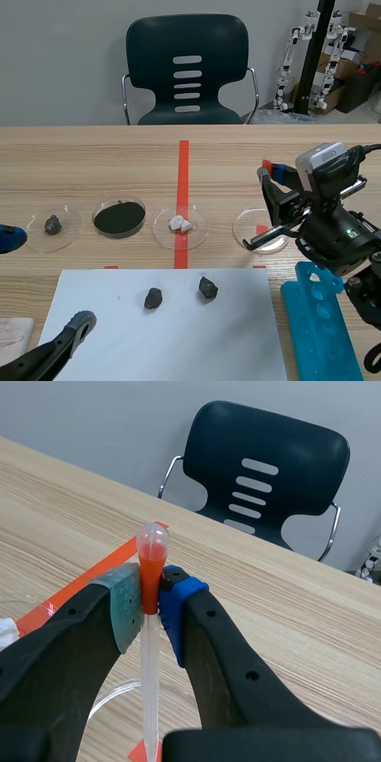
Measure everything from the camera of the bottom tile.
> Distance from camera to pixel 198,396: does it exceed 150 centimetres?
No
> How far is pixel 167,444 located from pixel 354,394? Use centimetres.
Best guess: 64 centimetres.
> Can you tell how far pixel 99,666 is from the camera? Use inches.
4 inches.
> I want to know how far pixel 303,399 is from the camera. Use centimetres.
100 centimetres.
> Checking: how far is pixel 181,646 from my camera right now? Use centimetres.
Pixel 181,646 sits about 10 centimetres away.
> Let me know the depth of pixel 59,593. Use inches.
Roughly 11 inches.
